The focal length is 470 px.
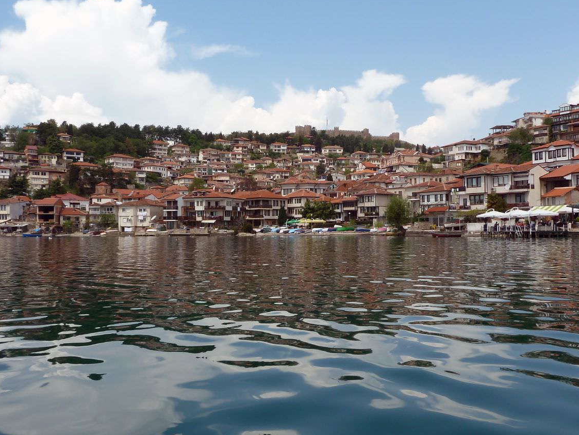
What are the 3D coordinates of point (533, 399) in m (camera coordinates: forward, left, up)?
(4.33, -2.34, -1.74)

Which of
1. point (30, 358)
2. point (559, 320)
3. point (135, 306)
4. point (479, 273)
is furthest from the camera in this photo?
point (479, 273)

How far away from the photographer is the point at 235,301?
436 inches

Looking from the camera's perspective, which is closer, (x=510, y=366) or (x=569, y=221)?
(x=510, y=366)

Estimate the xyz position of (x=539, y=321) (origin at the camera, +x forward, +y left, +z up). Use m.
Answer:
(7.91, -4.34, -1.82)

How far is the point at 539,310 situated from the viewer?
8.94 metres

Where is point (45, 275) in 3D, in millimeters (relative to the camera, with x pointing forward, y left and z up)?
(18262, 9076, -2179)

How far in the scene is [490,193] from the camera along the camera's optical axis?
70.8 m

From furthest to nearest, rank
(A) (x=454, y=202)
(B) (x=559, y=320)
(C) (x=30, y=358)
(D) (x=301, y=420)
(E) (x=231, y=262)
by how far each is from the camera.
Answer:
1. (A) (x=454, y=202)
2. (E) (x=231, y=262)
3. (B) (x=559, y=320)
4. (C) (x=30, y=358)
5. (D) (x=301, y=420)

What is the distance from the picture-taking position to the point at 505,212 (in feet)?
164

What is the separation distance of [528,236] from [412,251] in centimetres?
2393

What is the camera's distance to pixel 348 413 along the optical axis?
13.8 feet

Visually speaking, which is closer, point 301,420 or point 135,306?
point 301,420

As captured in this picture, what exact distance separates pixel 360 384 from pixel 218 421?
63.7 inches

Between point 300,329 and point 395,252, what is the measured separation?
23194 millimetres

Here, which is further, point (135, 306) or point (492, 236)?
point (492, 236)

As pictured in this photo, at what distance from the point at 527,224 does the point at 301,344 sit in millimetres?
56253

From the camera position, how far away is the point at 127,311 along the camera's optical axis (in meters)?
10.0

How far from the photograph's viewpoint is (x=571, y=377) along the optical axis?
193 inches

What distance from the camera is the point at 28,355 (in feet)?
21.8

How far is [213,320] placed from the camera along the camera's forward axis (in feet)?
29.0

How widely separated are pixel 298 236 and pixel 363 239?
1881cm

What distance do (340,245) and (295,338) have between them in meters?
34.5
